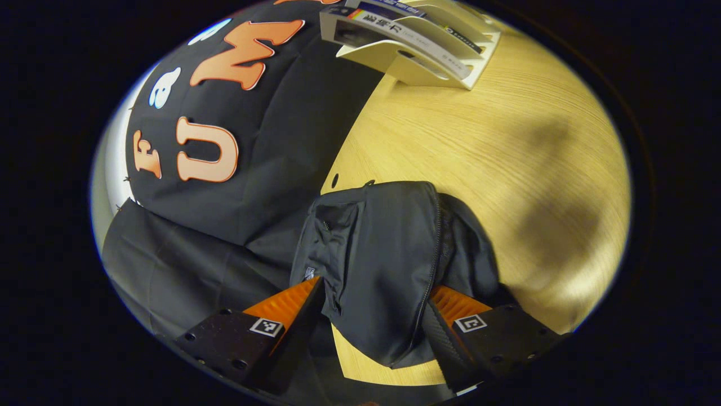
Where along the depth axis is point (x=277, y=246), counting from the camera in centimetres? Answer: roughly 89.1 centimeters
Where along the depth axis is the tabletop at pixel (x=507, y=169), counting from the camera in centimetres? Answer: roughly 12.2 centimeters
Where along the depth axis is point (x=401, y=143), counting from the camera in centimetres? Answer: roughly 29.5 centimeters
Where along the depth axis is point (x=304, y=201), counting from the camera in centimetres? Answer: roughly 79.7 centimeters
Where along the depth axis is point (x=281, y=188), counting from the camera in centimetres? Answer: roughly 71.6 centimeters
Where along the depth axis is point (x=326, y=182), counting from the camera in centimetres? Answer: roughly 72.5 centimeters
